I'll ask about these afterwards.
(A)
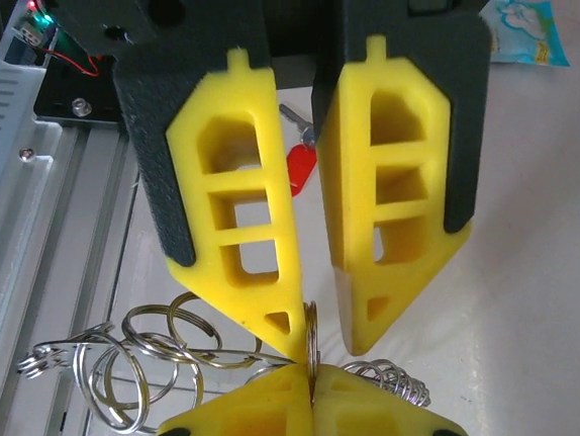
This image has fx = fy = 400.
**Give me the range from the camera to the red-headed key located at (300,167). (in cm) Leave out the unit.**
29.9

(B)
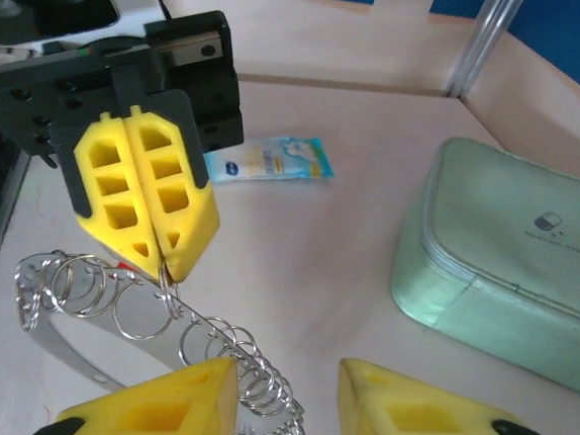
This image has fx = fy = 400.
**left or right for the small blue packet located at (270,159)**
left

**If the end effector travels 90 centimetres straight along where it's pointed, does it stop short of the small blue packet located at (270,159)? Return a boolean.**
False

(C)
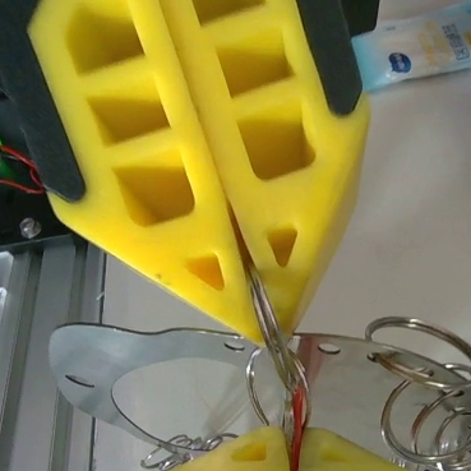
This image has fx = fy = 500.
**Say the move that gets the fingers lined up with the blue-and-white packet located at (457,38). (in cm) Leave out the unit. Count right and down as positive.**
[12.9, -6.3]

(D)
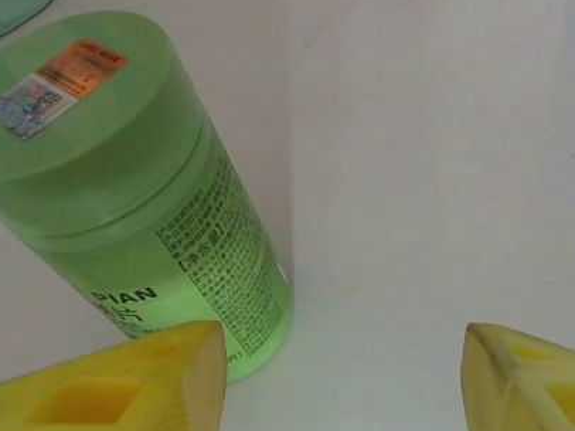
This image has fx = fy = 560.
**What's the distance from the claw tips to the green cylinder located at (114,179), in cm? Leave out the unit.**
5.2

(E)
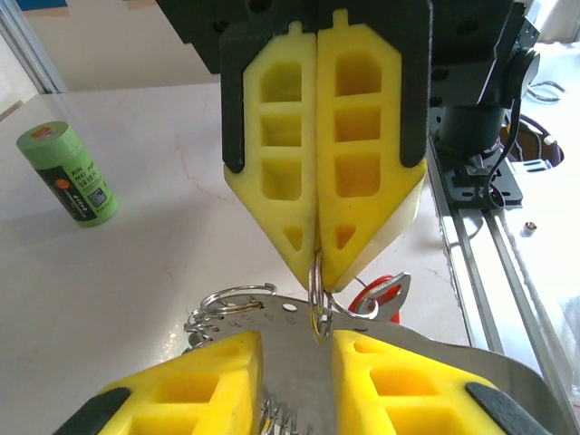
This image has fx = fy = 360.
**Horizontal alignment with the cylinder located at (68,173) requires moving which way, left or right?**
left

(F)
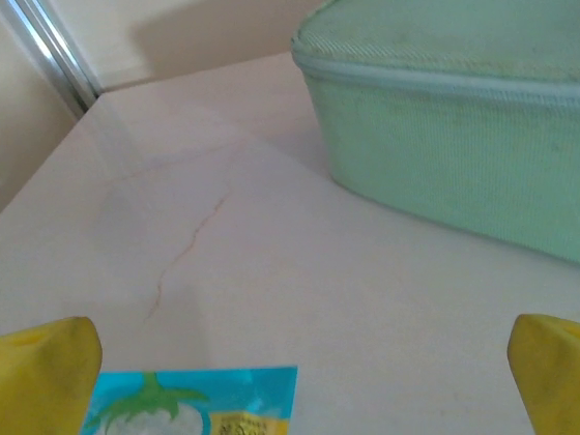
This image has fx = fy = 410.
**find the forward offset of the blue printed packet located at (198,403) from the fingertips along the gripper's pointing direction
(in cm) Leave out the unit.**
3.4

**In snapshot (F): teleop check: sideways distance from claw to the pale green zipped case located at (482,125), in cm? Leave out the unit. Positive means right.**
7.0

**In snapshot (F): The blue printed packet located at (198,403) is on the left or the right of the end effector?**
left

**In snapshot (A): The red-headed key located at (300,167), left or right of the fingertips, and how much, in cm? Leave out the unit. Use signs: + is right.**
-0.8

